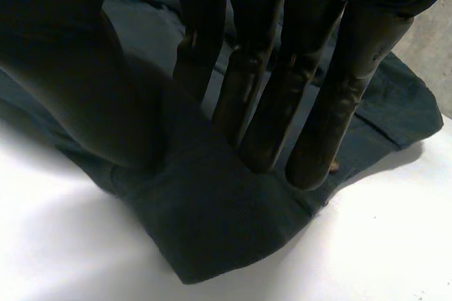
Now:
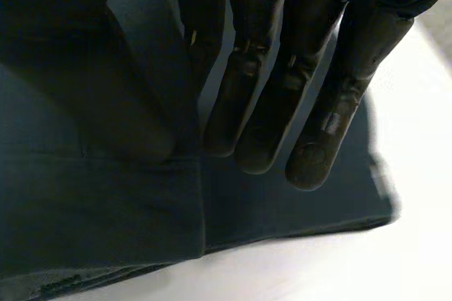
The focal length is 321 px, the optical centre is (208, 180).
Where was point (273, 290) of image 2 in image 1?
out of view
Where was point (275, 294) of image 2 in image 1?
out of view
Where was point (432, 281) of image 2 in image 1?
out of view
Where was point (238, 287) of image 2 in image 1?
out of view
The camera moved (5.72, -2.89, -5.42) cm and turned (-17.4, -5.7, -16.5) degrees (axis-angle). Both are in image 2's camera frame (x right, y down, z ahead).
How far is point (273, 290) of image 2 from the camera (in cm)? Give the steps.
Same point in image 1: out of view, so can't triangulate
Estimated depth ≈ 20.6 cm
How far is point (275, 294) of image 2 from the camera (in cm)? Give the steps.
Same point in image 1: out of view, so can't triangulate
Estimated depth ≈ 20.5 cm
